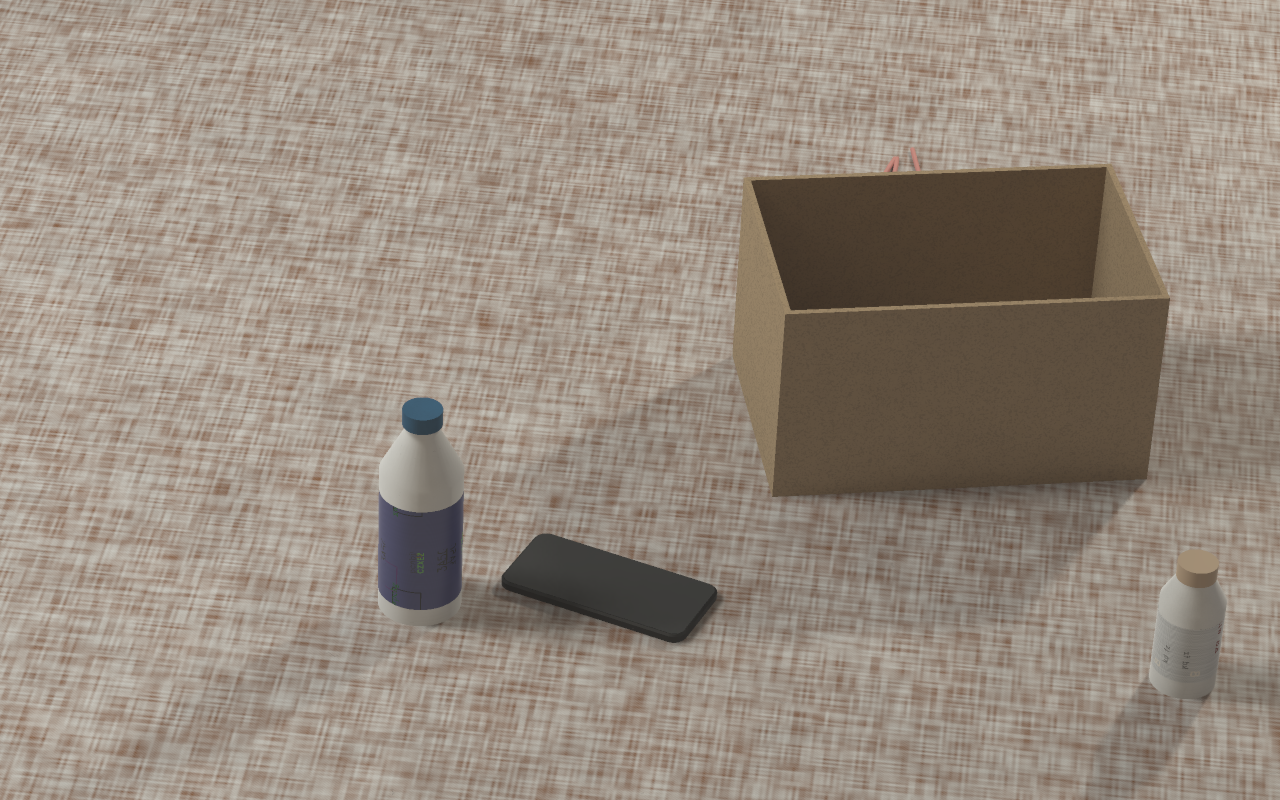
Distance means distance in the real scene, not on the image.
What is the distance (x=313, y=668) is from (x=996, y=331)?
588mm

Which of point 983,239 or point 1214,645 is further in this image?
point 983,239

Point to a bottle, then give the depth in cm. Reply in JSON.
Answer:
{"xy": [1189, 628], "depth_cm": 322.3}

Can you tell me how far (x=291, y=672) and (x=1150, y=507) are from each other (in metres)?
0.700

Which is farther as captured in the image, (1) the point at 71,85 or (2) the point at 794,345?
(1) the point at 71,85

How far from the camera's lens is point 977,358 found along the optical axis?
3.403 metres

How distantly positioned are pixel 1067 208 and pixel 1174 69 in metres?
0.506

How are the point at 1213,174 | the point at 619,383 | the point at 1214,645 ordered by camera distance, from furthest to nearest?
the point at 1213,174 → the point at 619,383 → the point at 1214,645

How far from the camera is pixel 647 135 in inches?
153.51

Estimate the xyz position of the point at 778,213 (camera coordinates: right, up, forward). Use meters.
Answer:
(0.111, 0.149, 3.536)

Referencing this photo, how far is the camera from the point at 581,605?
331.0 cm

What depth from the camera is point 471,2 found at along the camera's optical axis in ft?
13.401

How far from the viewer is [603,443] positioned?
350.2 cm

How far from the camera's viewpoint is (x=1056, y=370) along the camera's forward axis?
134.65 inches

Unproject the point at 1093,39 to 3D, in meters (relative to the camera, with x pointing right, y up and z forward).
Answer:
(0.418, 0.332, 4.075)

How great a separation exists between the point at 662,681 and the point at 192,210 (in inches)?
29.39

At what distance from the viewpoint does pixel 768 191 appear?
3.523 m

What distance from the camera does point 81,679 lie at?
322.4 cm
